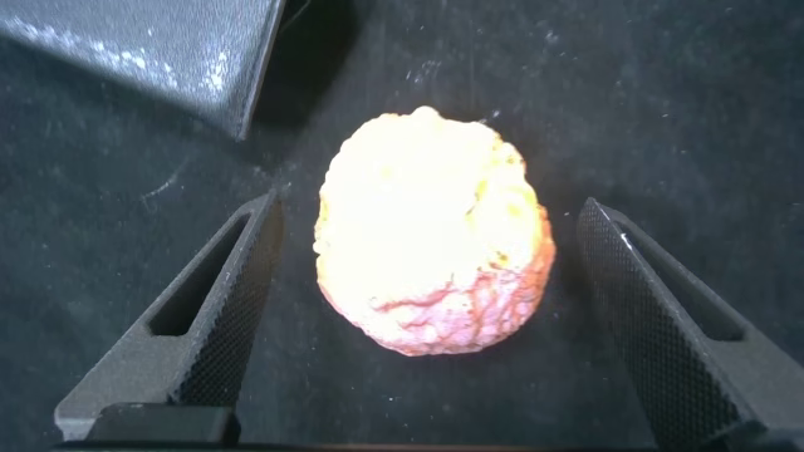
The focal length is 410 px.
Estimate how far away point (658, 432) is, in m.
0.085
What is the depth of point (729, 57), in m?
0.143
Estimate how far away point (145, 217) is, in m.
0.158
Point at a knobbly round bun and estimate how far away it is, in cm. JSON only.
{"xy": [434, 232], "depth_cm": 10.4}
